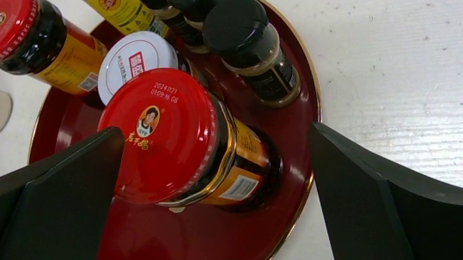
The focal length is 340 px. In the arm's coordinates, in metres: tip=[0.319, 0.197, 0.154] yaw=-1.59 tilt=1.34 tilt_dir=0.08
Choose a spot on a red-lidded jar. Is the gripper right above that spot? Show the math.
Red-lidded jar: pixel (188, 154)
Where the gripper would land: (215, 133)
Offset right in the image ≈ -0.011 m
Offset up in the image ≈ -0.009 m
Image right, in the arm's axes = (cos(yaw), sin(yaw)) = (cos(-1.59), sin(-1.59)) = (-0.019, -1.000)
Image up, in the arm's axes = (-sin(yaw), cos(yaw)) = (1.000, -0.019)
Move = offset right * image right + offset up * image up = -0.011 * (-0.019, -1.000) + (-0.009) * (1.000, -0.019) = (-0.009, 0.011) m
New position = tip + move = (0.319, 0.197) + (-0.009, 0.011) = (0.310, 0.208) m
Distance to move = sqrt((-0.009)^2 + 0.011^2) = 0.014 m
Lined up (within 0.02 m)? 0.014 < 0.02, so yes
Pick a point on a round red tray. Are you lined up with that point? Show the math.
Round red tray: pixel (205, 248)
Where the gripper would land: (215, 133)
Offset right in the image ≈ -0.074 m
Offset up in the image ≈ -0.045 m
Image right, in the arm's axes = (cos(yaw), sin(yaw)) = (cos(-1.59), sin(-1.59)) = (-0.019, -1.000)
Image up, in the arm's axes = (-sin(yaw), cos(yaw)) = (1.000, -0.019)
Move = offset right * image right + offset up * image up = -0.074 * (-0.019, -1.000) + (-0.045) * (1.000, -0.019) = (-0.044, 0.075) m
New position = tip + move = (0.319, 0.197) + (-0.044, 0.075) = (0.275, 0.272) m
Distance to move = sqrt((-0.044)^2 + 0.075^2) = 0.087 m
Lined up (within 0.02 m)? 0.087 >= 0.02, so no
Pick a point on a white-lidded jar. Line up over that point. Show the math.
White-lidded jar: pixel (141, 51)
Where the gripper would land: (215, 133)
Offset right in the image ≈ -0.073 m
Offset up in the image ≈ 0.078 m
Image right, in the arm's axes = (cos(yaw), sin(yaw)) = (cos(-1.59), sin(-1.59)) = (-0.019, -1.000)
Image up, in the arm's axes = (-sin(yaw), cos(yaw)) = (1.000, -0.019)
Move = offset right * image right + offset up * image up = -0.073 * (-0.019, -1.000) + 0.078 * (1.000, -0.019) = (0.079, 0.072) m
New position = tip + move = (0.319, 0.197) + (0.079, 0.072) = (0.398, 0.269) m
Distance to move = sqrt(0.079^2 + 0.072^2) = 0.107 m
Lined up to begin with (within 0.02 m)? 0.107 >= 0.02, so no
